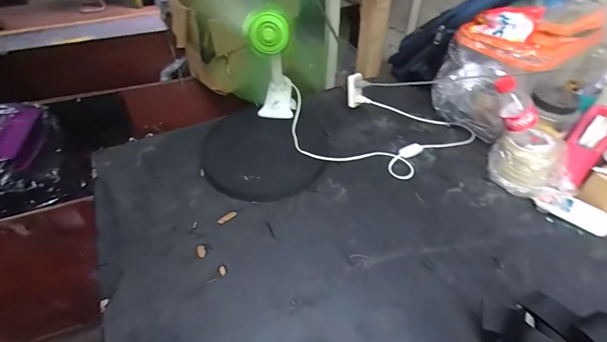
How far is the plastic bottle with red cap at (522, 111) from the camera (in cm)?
59.5
